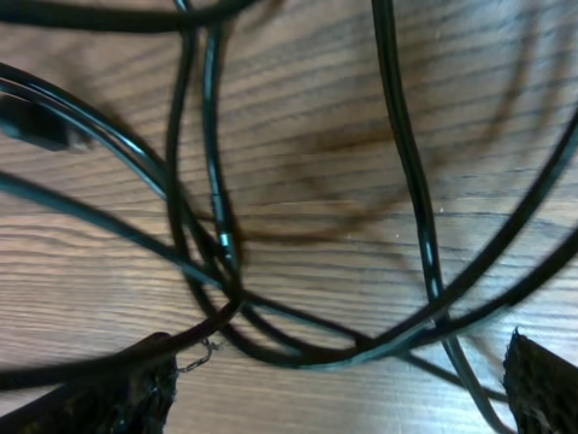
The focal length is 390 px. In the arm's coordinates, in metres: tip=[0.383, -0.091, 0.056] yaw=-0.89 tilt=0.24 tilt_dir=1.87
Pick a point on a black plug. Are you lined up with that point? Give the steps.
Black plug: pixel (22, 118)
Where the gripper would land: (379, 247)
Offset right in the image ≈ -0.135 m
Offset up in the image ≈ 0.048 m
Image right, in the arm's axes = (cos(yaw), sin(yaw)) = (cos(-0.89), sin(-0.89)) = (0.629, -0.777)
Image up, in the arm's axes = (-sin(yaw), cos(yaw)) = (0.777, 0.629)
Move = offset right * image right + offset up * image up = -0.135 * (0.629, -0.777) + 0.048 * (0.777, 0.629) = (-0.048, 0.135) m
Goal = tip + move = (0.383, -0.091) + (-0.048, 0.135) = (0.335, 0.044) m
Distance to move = sqrt((-0.048)^2 + 0.135^2) = 0.143 m
Lined up (within 0.02 m)? 0.143 >= 0.02, so no
